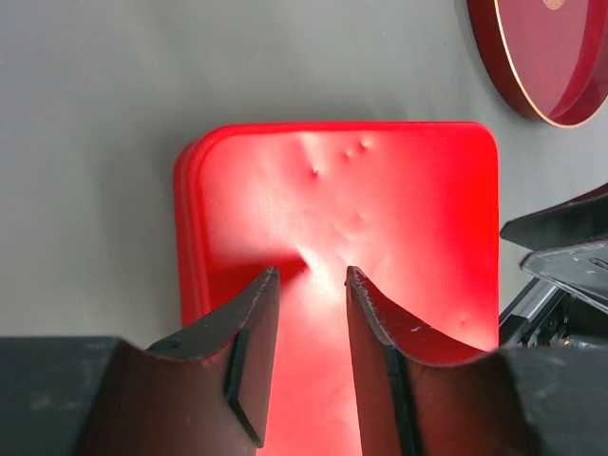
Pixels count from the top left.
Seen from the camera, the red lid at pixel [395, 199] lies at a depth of 18.1 centimetres.
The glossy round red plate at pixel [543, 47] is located 37.4 centimetres from the end effector's fingertips.
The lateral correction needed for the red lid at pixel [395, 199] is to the right.
